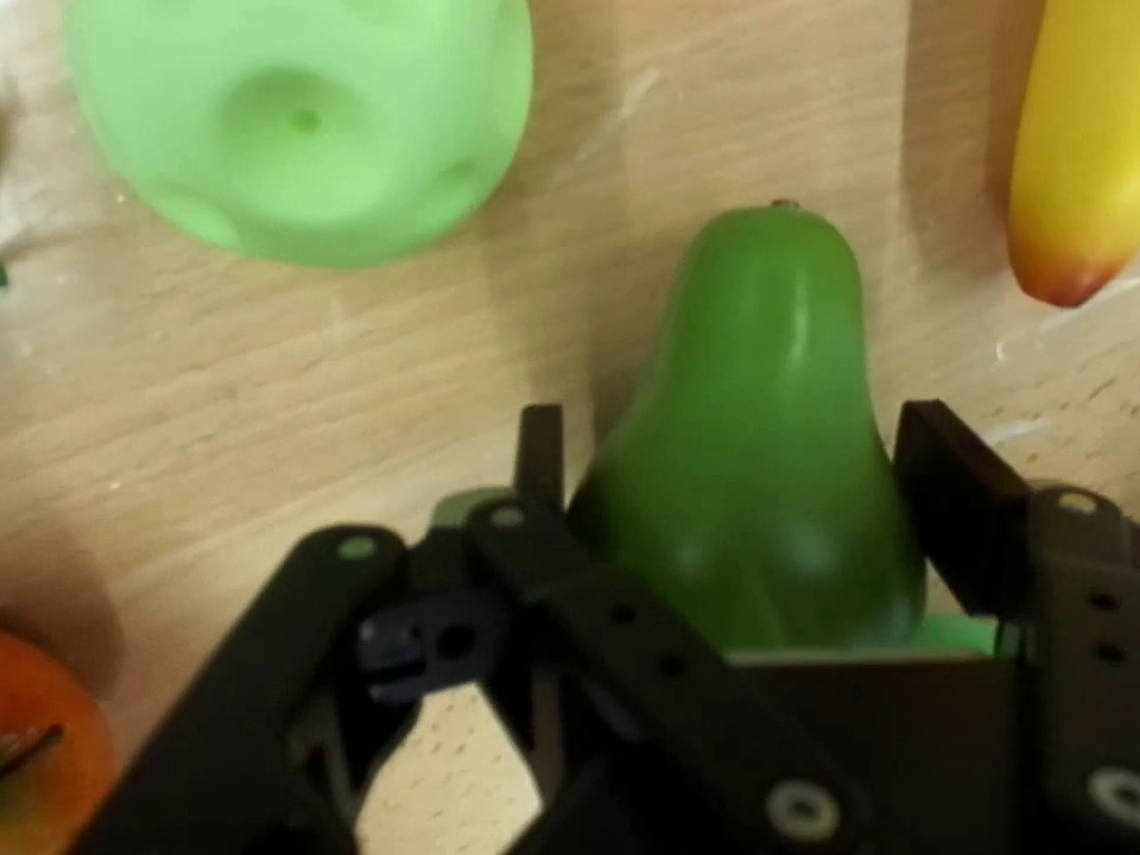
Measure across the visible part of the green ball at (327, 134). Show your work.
Actual span ≈ 6.2 cm
Endpoints: (95, 134), (521, 134)
Span in the image = 521 − 95 = 426 px
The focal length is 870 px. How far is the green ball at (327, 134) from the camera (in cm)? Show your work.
Distance = focal length × actual span / span in the image = 870 × 6.2 / 426 = 12.7 cm
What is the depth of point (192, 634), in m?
0.190
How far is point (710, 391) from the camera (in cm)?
13.7
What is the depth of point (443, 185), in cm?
13.3
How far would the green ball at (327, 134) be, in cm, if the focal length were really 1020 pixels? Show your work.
Distance = focal length × actual span / span in the image = 1020 × 6.2 / 426 = 14.8 cm
